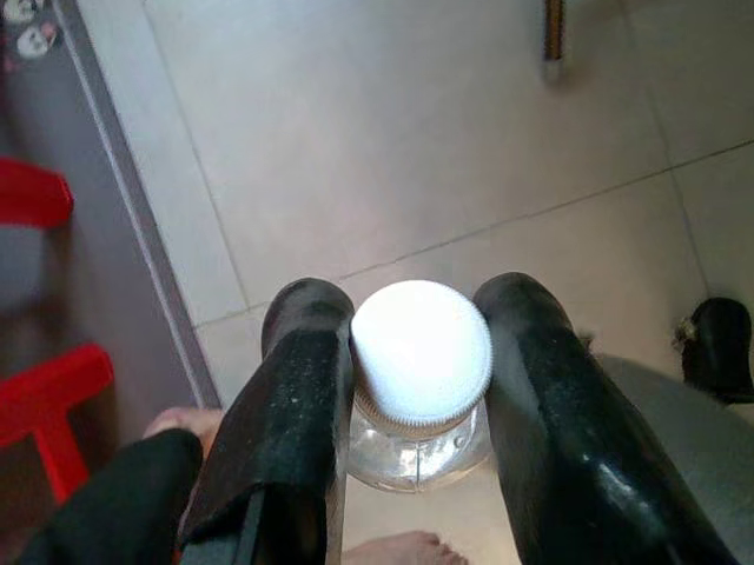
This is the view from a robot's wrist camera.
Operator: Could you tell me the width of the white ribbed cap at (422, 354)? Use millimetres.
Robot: 22
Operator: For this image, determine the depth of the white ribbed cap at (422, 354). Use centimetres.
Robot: 8.1
